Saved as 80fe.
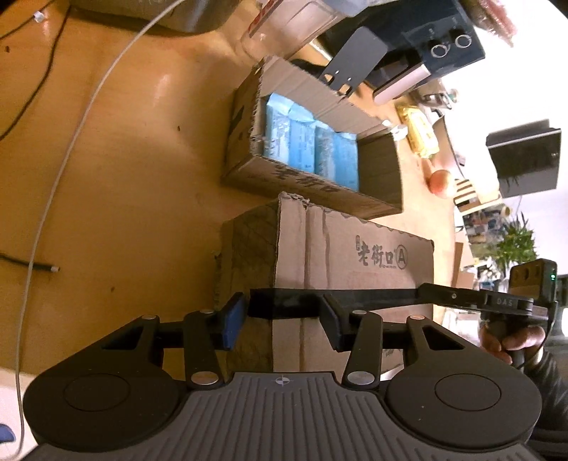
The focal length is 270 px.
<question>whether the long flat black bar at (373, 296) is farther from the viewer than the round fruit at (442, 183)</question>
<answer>No.</answer>
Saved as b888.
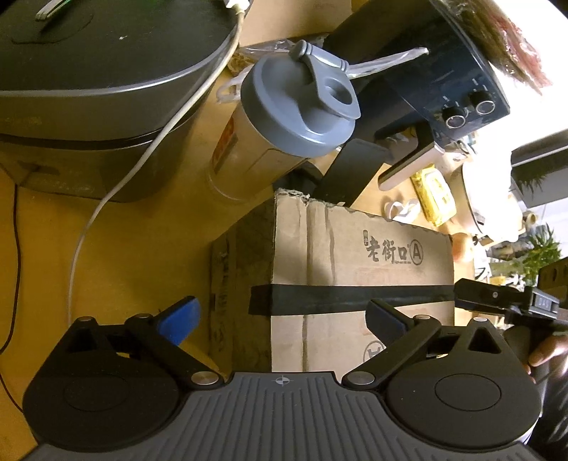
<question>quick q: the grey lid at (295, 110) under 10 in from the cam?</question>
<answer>Yes.</answer>
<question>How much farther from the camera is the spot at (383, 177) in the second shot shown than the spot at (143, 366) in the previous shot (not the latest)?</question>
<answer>13.2 in.</answer>
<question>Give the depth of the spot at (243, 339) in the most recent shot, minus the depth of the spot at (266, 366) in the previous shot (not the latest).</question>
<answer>1.2 in.</answer>
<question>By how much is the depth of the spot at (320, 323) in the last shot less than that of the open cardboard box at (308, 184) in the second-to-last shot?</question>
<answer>4.1 in.</answer>
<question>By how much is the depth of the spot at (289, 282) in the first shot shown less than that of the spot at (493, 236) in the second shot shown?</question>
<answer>14.0 in.</answer>
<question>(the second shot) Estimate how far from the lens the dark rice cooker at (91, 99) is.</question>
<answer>3.3 in.</answer>
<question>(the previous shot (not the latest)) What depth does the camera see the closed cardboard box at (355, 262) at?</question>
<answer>7.2 in.</answer>
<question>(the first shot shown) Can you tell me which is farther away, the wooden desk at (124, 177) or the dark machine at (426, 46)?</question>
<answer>The dark machine.</answer>
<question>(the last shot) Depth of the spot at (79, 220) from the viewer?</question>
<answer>8.8 in.</answer>
